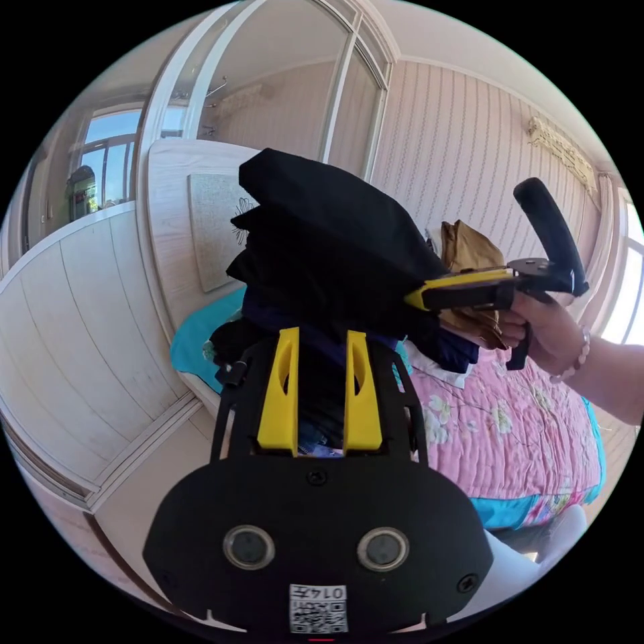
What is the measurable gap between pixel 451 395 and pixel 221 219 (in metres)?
0.886

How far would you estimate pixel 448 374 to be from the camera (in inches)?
19.19

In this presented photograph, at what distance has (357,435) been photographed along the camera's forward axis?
63 millimetres

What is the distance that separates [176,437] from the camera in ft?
2.448

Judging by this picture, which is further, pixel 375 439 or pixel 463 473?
pixel 463 473

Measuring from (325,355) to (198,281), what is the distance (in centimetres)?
54.5

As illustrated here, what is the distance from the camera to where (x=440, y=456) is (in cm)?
32.1

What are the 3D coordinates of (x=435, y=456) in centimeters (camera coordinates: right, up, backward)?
(24.8, -28.6, -32.2)

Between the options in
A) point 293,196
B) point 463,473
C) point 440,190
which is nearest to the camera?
point 293,196

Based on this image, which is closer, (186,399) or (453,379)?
(453,379)

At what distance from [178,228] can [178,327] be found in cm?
32.4

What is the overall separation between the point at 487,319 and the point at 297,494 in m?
0.508

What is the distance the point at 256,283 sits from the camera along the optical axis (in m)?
0.252

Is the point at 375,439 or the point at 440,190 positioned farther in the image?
the point at 440,190

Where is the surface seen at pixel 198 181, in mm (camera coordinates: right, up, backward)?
(-350, 411, -358)

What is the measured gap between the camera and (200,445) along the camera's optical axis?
756mm

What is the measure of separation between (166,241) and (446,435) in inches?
34.65

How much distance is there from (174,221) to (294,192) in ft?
1.427

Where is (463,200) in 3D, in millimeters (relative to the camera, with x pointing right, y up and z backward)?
(1487, 1365, -1392)

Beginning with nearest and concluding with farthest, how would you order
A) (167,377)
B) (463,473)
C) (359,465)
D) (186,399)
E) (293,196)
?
(359,465) < (293,196) < (463,473) < (167,377) < (186,399)

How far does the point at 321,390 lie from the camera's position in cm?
25.2

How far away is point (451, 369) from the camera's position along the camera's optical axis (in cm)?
46.5

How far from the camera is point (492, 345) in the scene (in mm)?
391
